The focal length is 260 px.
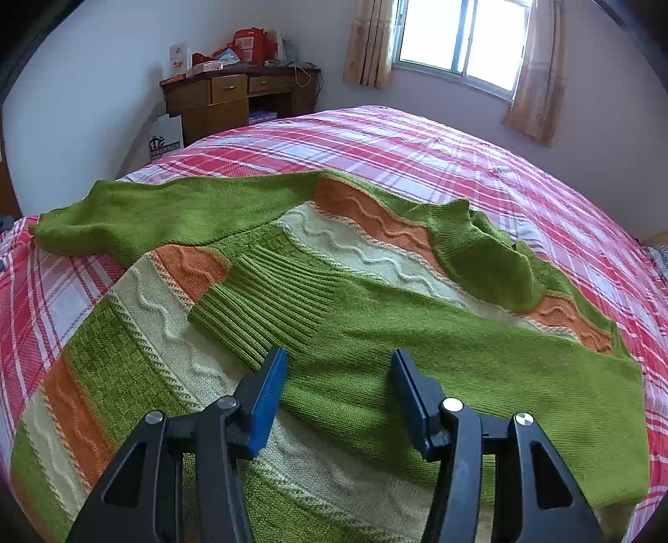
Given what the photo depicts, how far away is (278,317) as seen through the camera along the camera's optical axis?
12.3 centimetres

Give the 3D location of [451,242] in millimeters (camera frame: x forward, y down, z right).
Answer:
(179, -33, 86)

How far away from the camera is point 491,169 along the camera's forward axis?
0.41 metres

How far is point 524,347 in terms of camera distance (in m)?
0.12

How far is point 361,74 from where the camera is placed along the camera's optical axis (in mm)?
1359

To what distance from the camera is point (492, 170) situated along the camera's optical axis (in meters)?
0.40

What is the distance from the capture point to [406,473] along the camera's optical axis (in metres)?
0.08

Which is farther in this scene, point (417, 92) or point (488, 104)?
point (417, 92)

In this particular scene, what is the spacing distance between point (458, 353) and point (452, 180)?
0.904ft

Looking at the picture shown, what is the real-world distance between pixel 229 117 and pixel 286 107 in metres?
0.58

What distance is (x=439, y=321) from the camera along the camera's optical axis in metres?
0.13

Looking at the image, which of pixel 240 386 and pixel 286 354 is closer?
pixel 240 386

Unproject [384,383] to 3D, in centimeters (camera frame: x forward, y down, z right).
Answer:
(10.3, 4.2, 2.1)

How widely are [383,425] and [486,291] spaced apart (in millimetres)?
121

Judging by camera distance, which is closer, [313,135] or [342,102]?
[313,135]

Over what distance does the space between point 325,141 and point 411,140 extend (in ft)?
0.69

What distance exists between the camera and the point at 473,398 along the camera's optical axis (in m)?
0.10

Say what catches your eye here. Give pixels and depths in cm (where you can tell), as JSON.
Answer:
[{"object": "wooden desk", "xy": [234, 100], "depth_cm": 110.2}, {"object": "curtained window", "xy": [459, 37]}]
